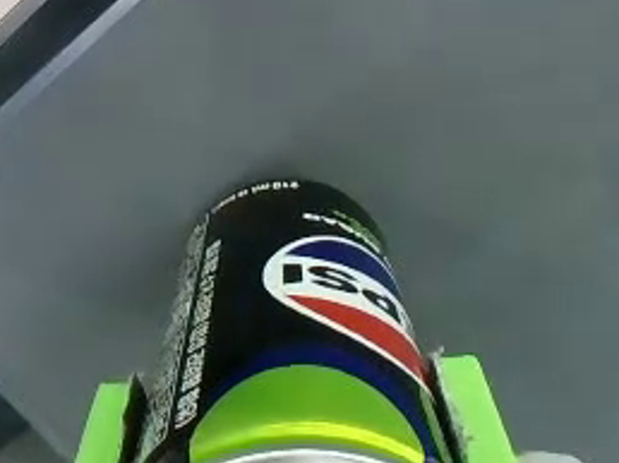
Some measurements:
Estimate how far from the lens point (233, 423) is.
10.7 cm.
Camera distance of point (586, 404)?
23.8 cm.
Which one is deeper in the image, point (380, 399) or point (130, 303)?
Point (130, 303).
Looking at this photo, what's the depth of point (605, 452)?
24.4 cm.
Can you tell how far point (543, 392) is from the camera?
23.6 cm.
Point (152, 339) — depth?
22.9 cm.
